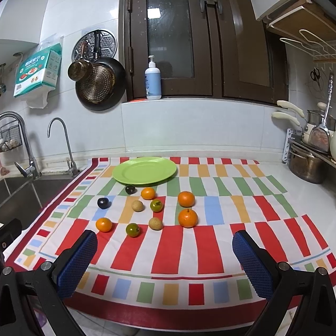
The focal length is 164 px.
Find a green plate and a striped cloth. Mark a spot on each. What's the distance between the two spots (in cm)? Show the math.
Green plate: pixel (144, 173), depth ≈ 55.3 cm
Striped cloth: pixel (216, 238), depth ≈ 29.1 cm
Difference in the image plane ≈ 21.9 cm
Depth difference = 55.3 - 29.1 = 26.2 cm
Straight-line distance = √(difference in the image plane² + depth difference²) = √(21.9² + 26.2²) = 34.1 cm
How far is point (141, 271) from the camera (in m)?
0.236
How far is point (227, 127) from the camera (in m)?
0.597
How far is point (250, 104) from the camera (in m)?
0.539
